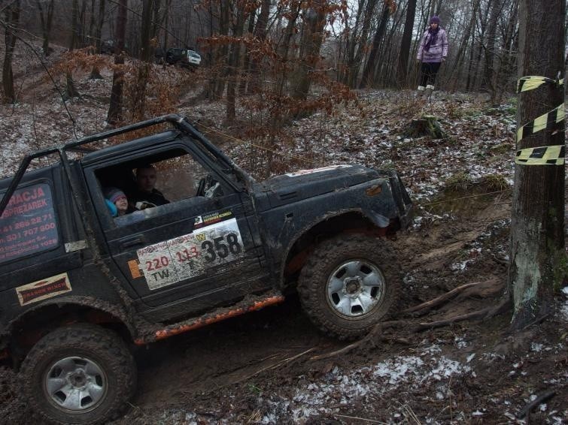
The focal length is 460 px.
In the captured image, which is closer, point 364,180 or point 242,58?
point 364,180

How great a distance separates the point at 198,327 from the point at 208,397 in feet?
1.92

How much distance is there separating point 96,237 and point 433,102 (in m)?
9.50

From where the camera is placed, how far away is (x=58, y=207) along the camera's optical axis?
3846 millimetres

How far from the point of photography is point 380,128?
10.2 metres

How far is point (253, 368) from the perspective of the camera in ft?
14.0

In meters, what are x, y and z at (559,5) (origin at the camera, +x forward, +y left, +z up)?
(3.31, -1.96, 1.47)

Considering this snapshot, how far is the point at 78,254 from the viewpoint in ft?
12.5

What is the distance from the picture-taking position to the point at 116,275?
12.8 feet

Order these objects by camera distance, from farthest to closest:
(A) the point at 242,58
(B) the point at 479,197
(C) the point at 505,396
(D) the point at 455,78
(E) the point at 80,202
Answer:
(D) the point at 455,78 > (A) the point at 242,58 > (B) the point at 479,197 > (E) the point at 80,202 > (C) the point at 505,396

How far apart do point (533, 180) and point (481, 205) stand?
3.19 metres

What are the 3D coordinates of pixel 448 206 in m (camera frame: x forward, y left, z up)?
(6.73, -2.38, 0.08)

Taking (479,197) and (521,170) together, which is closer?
(521,170)

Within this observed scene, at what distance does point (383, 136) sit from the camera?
9688mm

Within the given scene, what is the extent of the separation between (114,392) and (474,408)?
9.08ft

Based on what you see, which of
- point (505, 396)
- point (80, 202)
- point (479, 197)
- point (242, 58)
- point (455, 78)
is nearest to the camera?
point (505, 396)

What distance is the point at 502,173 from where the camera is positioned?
6.87m

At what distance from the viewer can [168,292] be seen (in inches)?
158

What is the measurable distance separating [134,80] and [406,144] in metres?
5.26

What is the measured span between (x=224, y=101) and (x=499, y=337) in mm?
6526

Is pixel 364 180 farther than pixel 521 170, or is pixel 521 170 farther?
pixel 364 180

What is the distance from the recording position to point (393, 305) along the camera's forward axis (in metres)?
4.21

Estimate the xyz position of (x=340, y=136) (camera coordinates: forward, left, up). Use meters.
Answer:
(10.62, -1.29, 1.75)
